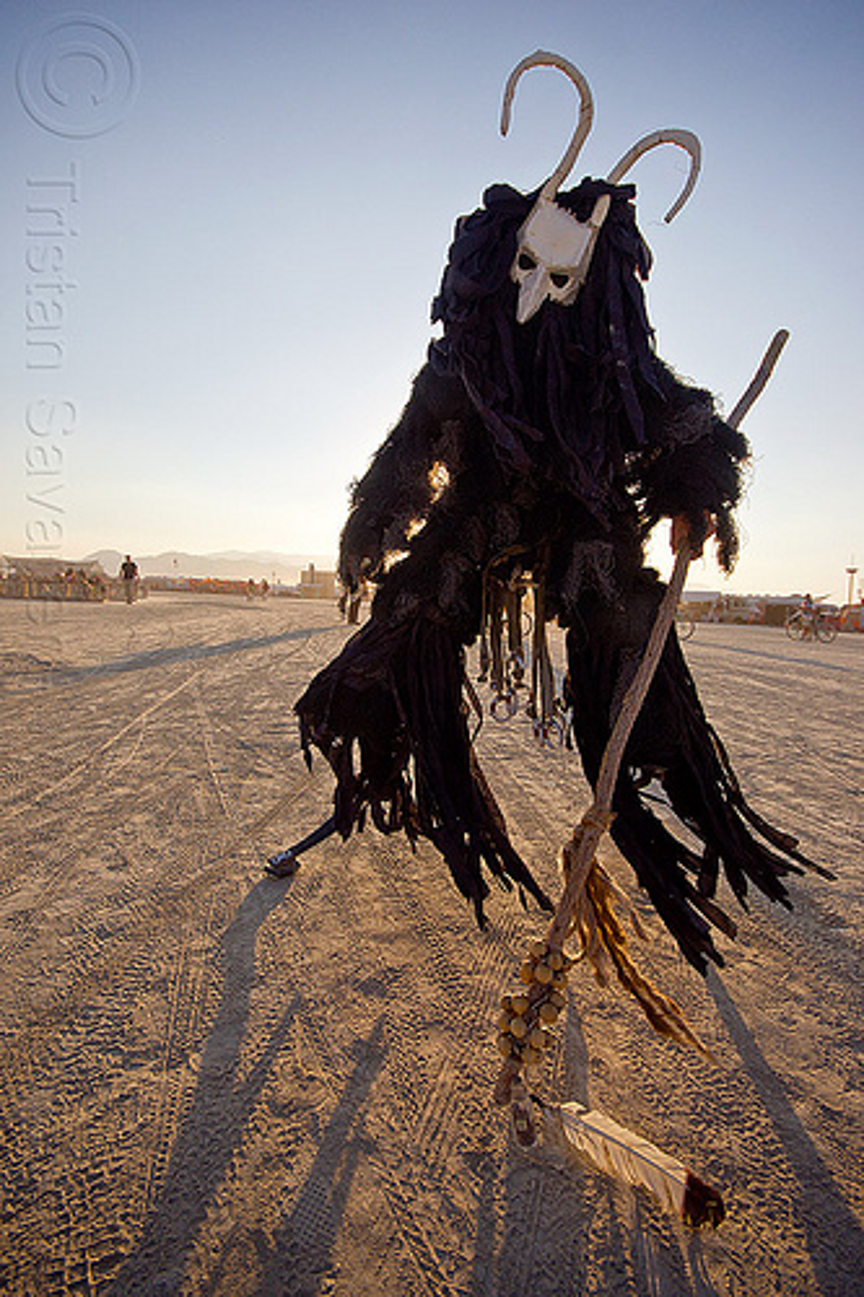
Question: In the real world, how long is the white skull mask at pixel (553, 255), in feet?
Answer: 1.0 ft

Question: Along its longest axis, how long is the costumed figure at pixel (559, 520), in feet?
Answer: 7.8 ft

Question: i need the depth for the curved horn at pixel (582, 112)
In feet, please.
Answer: 5.4 ft

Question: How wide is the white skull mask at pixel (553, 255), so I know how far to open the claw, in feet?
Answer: 0.5 ft

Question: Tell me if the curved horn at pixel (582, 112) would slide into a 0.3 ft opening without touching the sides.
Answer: No

